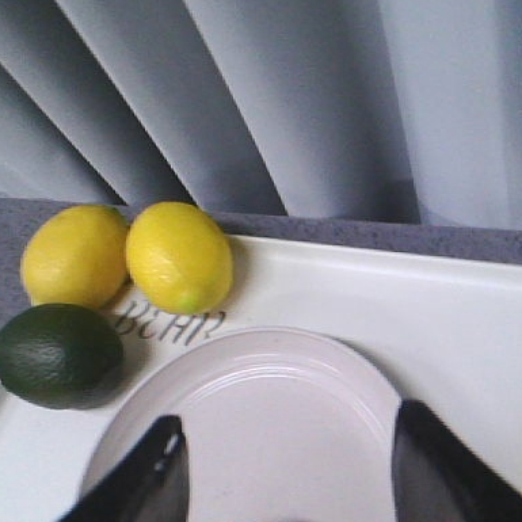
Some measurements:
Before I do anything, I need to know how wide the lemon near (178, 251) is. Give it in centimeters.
6.5
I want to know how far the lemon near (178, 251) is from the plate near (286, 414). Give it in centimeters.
11.6
